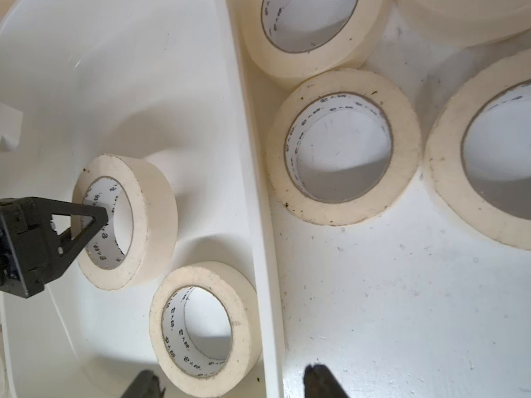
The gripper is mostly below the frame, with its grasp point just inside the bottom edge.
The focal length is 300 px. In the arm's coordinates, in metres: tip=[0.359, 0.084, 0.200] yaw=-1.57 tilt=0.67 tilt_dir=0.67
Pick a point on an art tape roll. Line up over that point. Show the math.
Art tape roll: at (204, 376)
Going straight down, the gripper lands at: (319, 291)
Error right in the image: about -0.100 m
Error up in the image: about -0.077 m
Image right, in the arm's axes = (cos(yaw), sin(yaw)) = (cos(-1.57), sin(-1.57)) = (0.001, -1.000)
Image up, in the arm's axes = (-sin(yaw), cos(yaw)) = (1.000, 0.001)
Move = error right * image right + error up * image up = -0.100 * (0.001, -1.000) + (-0.077) * (1.000, 0.001) = (-0.077, 0.100) m
Goal = tip + move = (0.359, 0.084) + (-0.077, 0.100) = (0.282, 0.184) m
Distance to move = sqrt((-0.077)^2 + 0.100^2) = 0.126 m
Lined up to begin with (within 0.02 m)? 0.126 >= 0.02, so no
